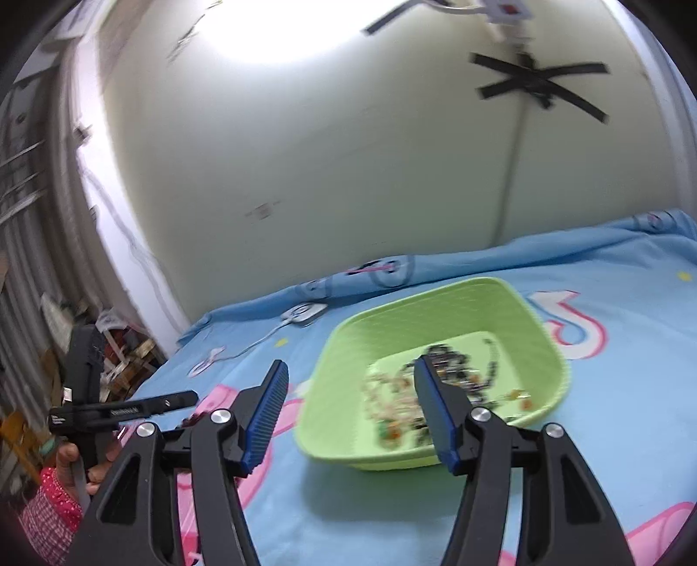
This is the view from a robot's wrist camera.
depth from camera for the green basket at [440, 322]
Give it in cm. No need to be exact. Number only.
26
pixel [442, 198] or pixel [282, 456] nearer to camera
pixel [282, 456]
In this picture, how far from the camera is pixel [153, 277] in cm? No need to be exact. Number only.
72
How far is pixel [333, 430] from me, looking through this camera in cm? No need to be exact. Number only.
18
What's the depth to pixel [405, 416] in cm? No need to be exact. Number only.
19
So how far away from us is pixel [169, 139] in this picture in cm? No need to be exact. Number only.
45
